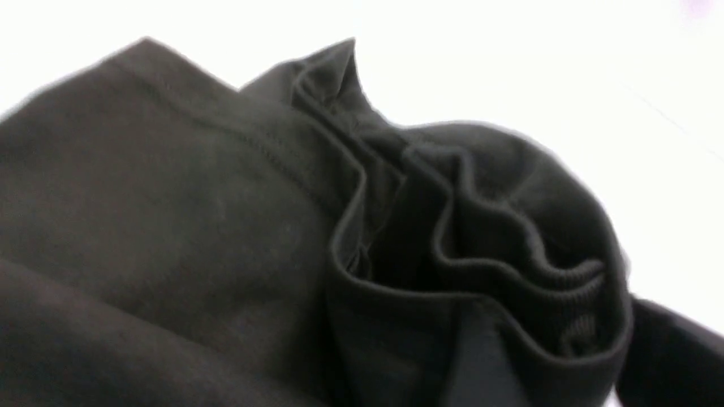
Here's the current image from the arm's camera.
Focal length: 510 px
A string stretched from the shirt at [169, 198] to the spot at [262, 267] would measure 5.2 cm.
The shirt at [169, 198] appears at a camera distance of 22.3 cm.
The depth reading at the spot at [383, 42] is 31.6 cm.
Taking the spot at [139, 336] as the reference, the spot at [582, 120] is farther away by 15.8 cm.
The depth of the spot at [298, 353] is 19.7 cm.
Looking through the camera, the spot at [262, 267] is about 21.5 cm away.
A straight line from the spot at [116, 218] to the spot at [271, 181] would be 6.8 cm long.
